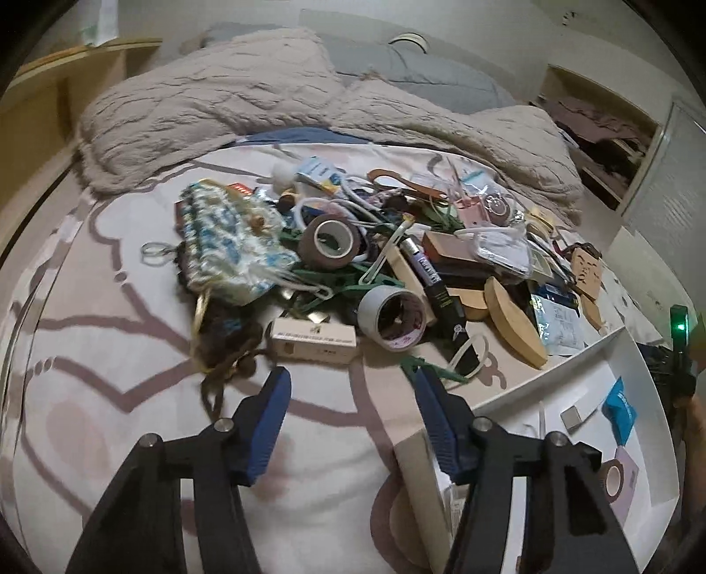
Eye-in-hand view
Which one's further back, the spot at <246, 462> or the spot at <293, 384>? spot at <293, 384>
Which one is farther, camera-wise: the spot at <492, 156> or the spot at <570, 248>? spot at <492, 156>
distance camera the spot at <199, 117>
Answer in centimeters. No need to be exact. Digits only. 32
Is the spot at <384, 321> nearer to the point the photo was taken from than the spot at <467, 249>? yep
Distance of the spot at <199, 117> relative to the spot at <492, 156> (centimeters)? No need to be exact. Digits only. 57
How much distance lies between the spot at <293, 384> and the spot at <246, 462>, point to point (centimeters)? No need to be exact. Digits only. 11
